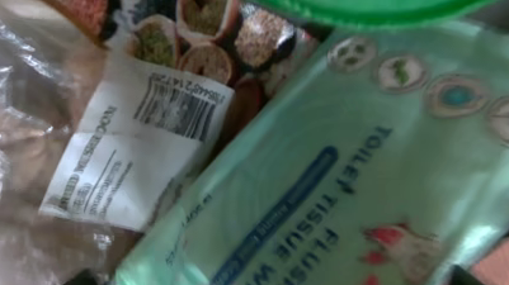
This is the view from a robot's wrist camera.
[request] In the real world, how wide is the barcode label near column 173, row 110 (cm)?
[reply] Approx. 1.1 centimeters.
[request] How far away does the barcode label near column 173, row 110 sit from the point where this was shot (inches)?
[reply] Approx. 4.3 inches.
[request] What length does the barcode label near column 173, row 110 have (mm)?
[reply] Approx. 19 millimeters.
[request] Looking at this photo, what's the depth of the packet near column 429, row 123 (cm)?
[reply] Approx. 9.4 centimeters.
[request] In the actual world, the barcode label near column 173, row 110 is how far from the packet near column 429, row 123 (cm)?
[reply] Approx. 6.3 centimeters.
